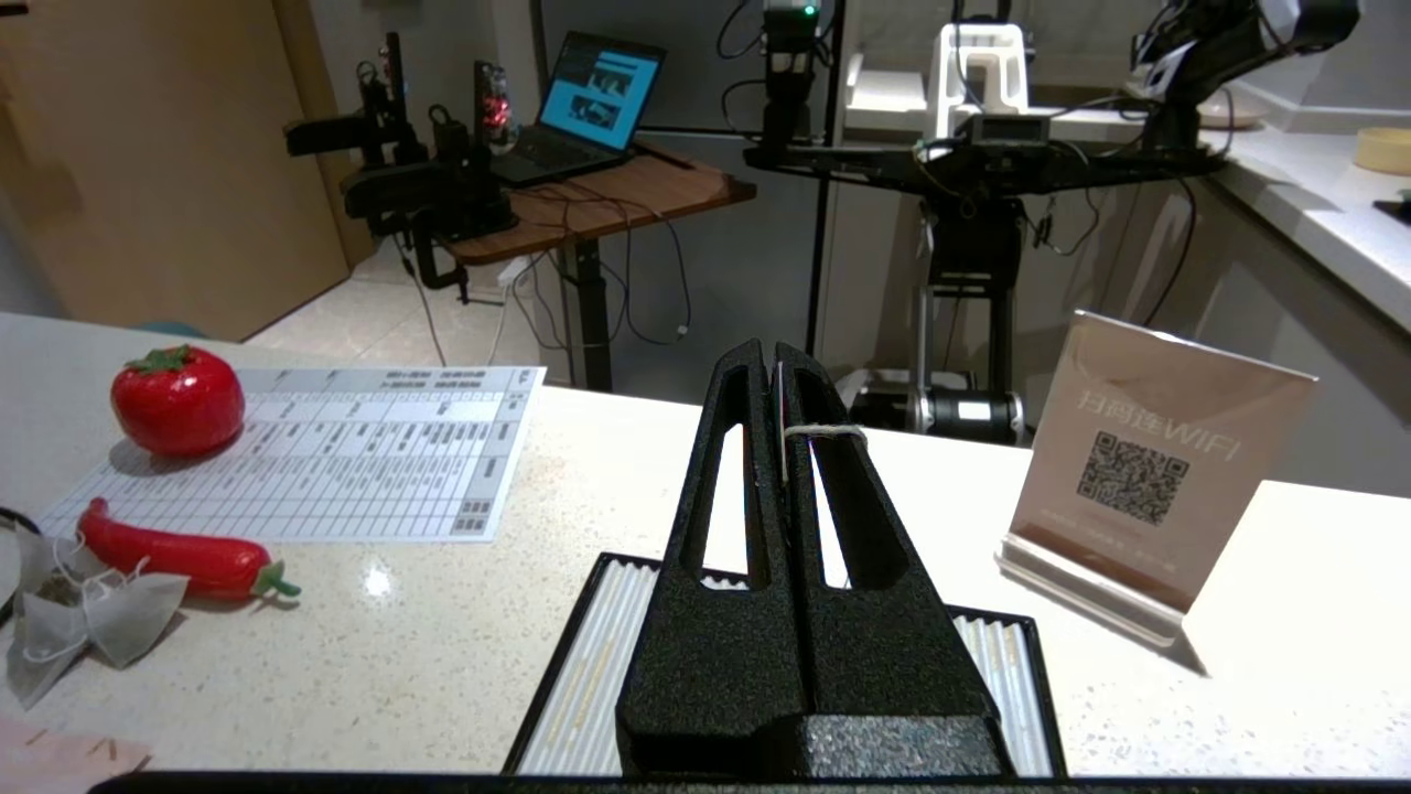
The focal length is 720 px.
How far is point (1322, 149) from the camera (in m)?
1.197
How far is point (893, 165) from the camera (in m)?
1.232
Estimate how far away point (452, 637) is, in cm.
37.9
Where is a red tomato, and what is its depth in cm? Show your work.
Location: (179, 398)
Opposite edges: (154, 351), (203, 453)
Apparent size = sqrt((203 - 154)^2 + (453 - 351)^2) = 113 px
True size ≈ 7.8 cm
Depth = focal length * true size / apparent size = 720 * 7.8 / 113 = 49.7 cm
